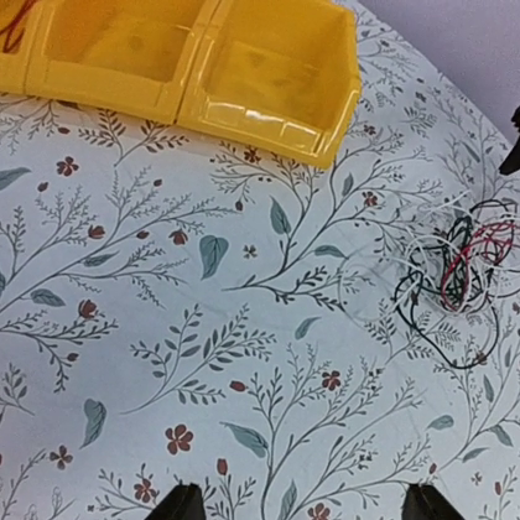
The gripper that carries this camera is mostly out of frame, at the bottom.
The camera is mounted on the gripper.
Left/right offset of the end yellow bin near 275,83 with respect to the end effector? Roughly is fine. 3 centimeters left
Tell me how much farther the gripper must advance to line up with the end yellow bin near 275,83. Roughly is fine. 35 centimeters
